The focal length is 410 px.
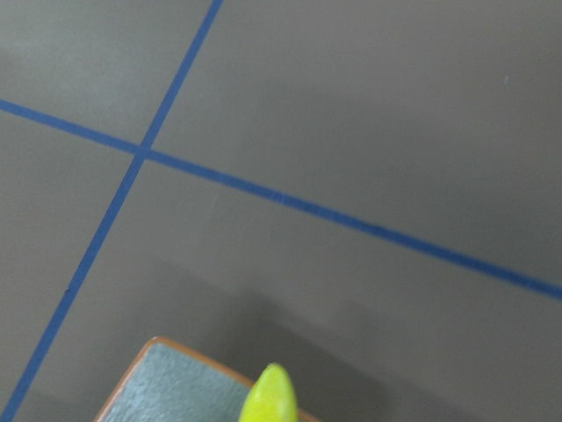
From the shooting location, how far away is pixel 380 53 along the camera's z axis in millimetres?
408

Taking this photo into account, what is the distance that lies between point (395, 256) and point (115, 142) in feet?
0.904

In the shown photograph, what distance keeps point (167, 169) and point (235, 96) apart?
97 millimetres

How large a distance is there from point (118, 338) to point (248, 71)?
272 mm

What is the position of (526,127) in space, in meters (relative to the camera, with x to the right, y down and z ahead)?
(0.230, -0.080, 0.381)

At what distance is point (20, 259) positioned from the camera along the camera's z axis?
1.152 feet

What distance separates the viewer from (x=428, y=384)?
317 millimetres

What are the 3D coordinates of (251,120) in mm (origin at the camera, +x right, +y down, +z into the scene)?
(-28, -88, 388)

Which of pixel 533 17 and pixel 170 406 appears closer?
pixel 170 406

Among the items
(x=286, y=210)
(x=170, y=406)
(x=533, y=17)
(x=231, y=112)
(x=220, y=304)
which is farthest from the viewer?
(x=533, y=17)

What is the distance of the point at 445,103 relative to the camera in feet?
1.280

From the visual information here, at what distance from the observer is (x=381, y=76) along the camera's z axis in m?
0.400

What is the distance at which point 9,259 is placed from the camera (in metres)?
0.351

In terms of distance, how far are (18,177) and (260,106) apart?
0.763 ft

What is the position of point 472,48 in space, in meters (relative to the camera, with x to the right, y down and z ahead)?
(0.192, -0.164, 0.408)

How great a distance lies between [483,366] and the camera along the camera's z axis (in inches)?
12.62

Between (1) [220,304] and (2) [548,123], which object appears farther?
(2) [548,123]

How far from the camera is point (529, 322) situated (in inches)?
12.97

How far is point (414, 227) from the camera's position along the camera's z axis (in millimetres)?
355

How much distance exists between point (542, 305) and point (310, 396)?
203 millimetres

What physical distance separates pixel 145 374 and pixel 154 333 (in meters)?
0.068

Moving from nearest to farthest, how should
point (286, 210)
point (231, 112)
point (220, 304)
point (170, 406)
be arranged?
point (170, 406)
point (220, 304)
point (286, 210)
point (231, 112)

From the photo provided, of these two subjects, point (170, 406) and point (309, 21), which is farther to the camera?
point (309, 21)
